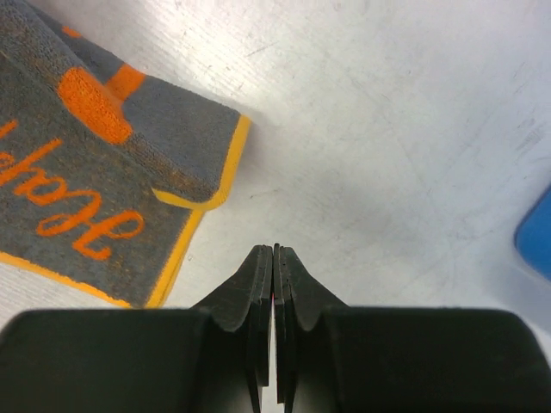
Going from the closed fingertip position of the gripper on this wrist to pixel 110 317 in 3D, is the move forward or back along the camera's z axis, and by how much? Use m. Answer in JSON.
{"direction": "back", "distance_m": 0.117}

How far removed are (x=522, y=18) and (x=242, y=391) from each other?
296 millimetres

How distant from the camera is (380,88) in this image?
0.24m

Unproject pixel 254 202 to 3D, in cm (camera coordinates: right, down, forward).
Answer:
(-1.4, -0.2, 25.4)

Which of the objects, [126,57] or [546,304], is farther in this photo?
[546,304]

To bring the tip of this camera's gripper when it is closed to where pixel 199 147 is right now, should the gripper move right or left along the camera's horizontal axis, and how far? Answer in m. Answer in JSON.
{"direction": "left", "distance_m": 0.040}

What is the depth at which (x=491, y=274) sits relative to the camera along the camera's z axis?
288mm

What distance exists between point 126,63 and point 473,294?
1.080 ft

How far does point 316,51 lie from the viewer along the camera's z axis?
0.23m

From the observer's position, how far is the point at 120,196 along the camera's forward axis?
238 millimetres

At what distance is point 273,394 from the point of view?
30.5cm

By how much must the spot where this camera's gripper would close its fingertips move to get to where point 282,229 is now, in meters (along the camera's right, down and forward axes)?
(0.010, 0.000, 0.113)

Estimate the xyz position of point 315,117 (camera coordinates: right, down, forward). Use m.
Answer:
(0.030, -0.063, 0.241)

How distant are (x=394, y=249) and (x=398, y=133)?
3.62 inches

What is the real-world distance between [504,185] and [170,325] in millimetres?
305

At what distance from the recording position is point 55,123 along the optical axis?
8.75 inches

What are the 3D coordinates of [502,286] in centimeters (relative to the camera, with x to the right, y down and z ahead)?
(19.9, 7.0, 29.2)

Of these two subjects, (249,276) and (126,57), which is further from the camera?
(126,57)

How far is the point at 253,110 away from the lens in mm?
236

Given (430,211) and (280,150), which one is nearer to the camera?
(280,150)

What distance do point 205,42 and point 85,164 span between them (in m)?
0.12

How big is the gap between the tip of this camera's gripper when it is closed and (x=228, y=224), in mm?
112

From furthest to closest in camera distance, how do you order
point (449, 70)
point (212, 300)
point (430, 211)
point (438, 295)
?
1. point (438, 295)
2. point (430, 211)
3. point (449, 70)
4. point (212, 300)

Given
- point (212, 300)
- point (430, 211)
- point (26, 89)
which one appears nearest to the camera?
point (212, 300)

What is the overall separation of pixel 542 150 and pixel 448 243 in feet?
0.33

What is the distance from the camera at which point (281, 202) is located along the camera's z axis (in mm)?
256

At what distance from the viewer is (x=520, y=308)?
0.30 metres
